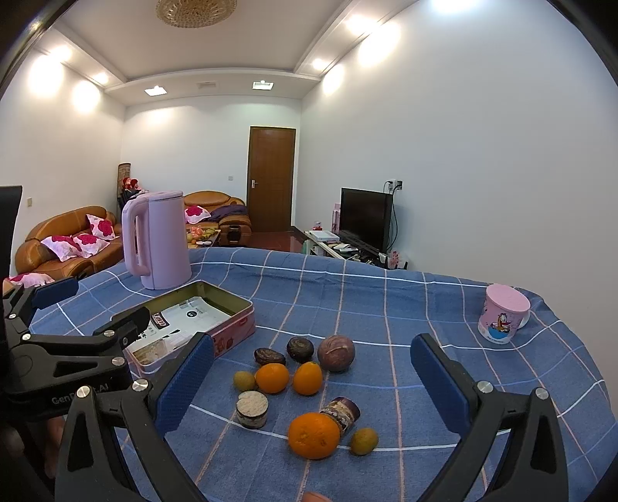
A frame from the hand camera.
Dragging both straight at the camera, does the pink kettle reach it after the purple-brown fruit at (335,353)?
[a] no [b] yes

[b] yes

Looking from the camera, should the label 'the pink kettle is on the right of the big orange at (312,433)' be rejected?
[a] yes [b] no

[a] yes

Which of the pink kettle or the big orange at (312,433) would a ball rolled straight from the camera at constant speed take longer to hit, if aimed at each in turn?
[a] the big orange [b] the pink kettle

[b] the pink kettle

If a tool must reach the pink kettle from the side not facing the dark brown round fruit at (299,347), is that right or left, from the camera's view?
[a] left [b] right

[a] left

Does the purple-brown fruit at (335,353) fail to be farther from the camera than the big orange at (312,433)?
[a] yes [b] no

[b] no

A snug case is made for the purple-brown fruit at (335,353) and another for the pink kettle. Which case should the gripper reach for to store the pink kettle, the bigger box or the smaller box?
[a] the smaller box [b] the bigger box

[b] the bigger box

